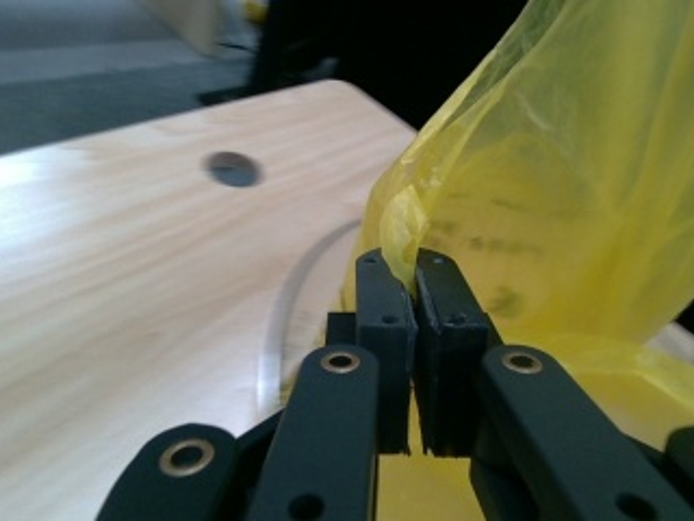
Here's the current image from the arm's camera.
Work out how far the point at [376, 146] is from the camera's viewpoint.
Answer:
0.515 meters.
What distance is the yellow bag at [595, 196] from the camera at?
Answer:
0.160 meters.
